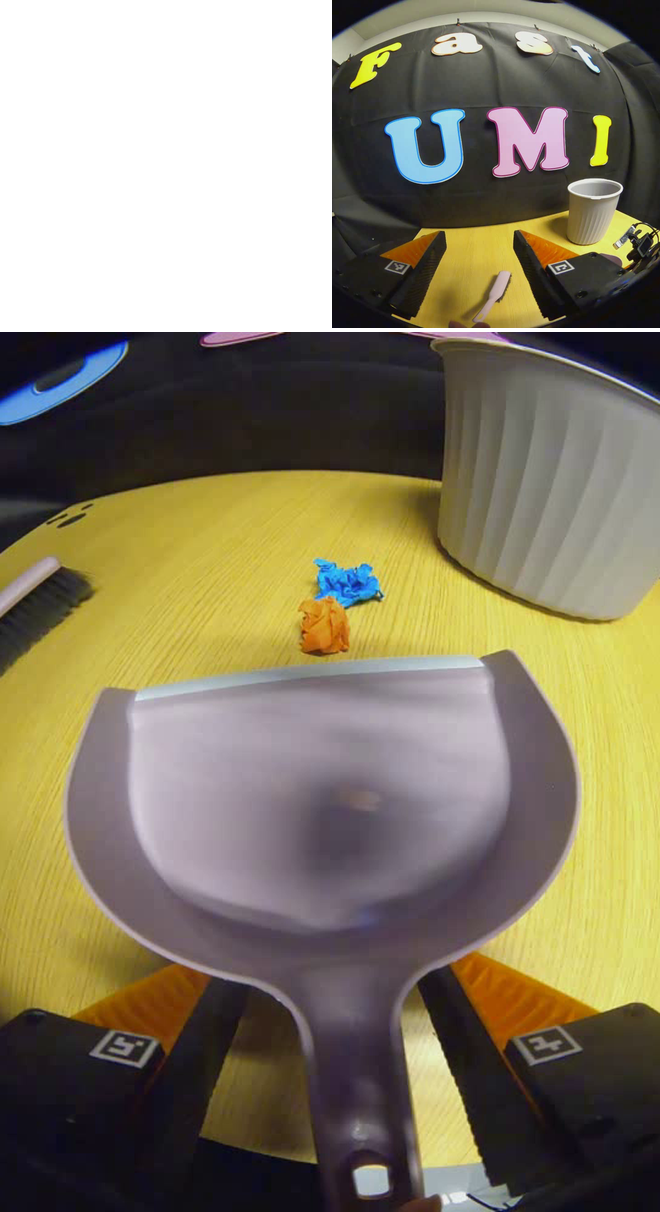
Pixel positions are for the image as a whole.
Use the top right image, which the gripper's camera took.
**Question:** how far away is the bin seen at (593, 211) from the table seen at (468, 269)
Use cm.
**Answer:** 48.1 centimeters

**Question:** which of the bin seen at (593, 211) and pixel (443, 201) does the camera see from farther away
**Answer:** pixel (443, 201)

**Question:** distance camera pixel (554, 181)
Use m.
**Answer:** 0.648 meters

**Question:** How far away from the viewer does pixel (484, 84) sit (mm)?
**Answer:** 508 millimeters

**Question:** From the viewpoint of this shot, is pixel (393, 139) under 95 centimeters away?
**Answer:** yes

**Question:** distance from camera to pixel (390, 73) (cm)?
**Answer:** 40.8 centimeters

